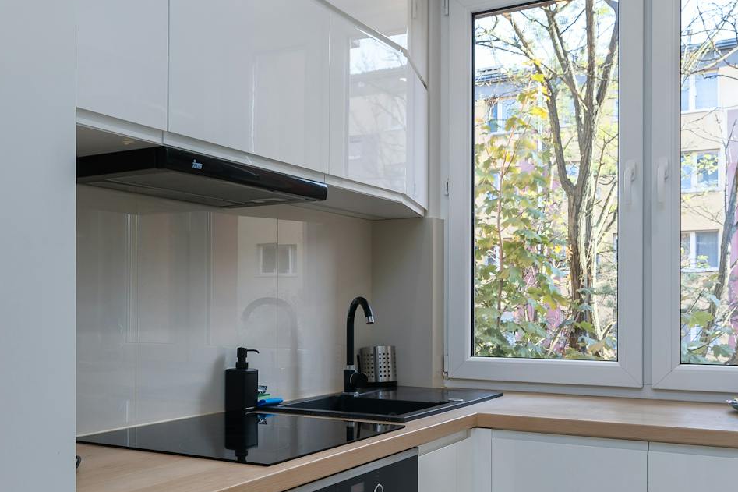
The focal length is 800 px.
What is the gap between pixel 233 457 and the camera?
1.47 meters

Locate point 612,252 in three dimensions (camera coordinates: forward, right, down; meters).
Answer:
(2.84, 0.83, 0.03)

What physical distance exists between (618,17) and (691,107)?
0.41 meters

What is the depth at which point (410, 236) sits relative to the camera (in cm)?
303

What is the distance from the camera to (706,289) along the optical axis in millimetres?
2698

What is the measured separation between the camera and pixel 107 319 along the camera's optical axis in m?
1.83

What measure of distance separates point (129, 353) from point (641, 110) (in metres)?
1.90

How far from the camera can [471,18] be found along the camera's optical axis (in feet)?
10.4

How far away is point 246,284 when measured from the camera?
233 cm

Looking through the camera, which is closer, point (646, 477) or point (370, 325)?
point (646, 477)

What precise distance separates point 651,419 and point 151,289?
1395mm

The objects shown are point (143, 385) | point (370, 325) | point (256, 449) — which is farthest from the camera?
point (370, 325)

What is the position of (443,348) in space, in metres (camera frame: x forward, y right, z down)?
(3.03, 0.27, 0.39)

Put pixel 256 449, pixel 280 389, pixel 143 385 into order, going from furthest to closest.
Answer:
pixel 280 389
pixel 143 385
pixel 256 449

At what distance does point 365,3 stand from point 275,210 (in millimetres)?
647

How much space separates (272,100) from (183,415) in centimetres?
84

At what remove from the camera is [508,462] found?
2.26 meters

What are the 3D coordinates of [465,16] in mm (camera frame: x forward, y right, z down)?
(3151, 350, -841)

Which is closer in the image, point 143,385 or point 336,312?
point 143,385

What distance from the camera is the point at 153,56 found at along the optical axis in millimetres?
1512

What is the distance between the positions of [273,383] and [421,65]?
48.9 inches

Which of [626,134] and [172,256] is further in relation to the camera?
[626,134]

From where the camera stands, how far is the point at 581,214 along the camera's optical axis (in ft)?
9.53
